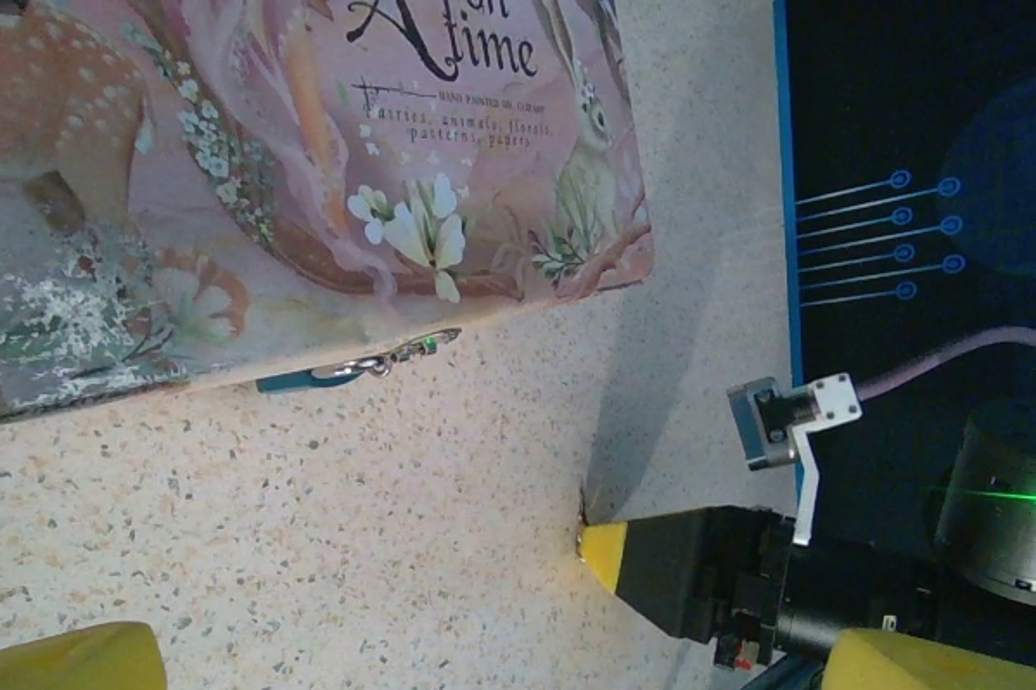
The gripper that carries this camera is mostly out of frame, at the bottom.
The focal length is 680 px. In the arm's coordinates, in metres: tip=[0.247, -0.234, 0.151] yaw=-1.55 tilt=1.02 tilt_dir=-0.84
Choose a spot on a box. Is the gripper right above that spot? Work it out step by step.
Box: pixel (275, 156)
Where the gripper would land: (94, 575)
Offset right in the image ~ -0.003 m
Offset up in the image ~ 0.090 m
Image right, in the arm's axes = (cos(yaw), sin(yaw)) = (cos(-1.55), sin(-1.55)) = (0.021, -1.000)
Image up, in the arm's axes = (-sin(yaw), cos(yaw)) = (1.000, 0.021)
Move = offset right * image right + offset up * image up = -0.003 * (0.021, -1.000) + 0.090 * (1.000, 0.021) = (0.090, 0.005) m
Target = tip + move = (0.247, -0.234) + (0.090, 0.005) = (0.337, -0.229) m
Length of the move = sqrt(0.090**2 + 0.005**2) = 0.090 m
Lined up (within 0.02 m)? 0.090 >= 0.02, so no
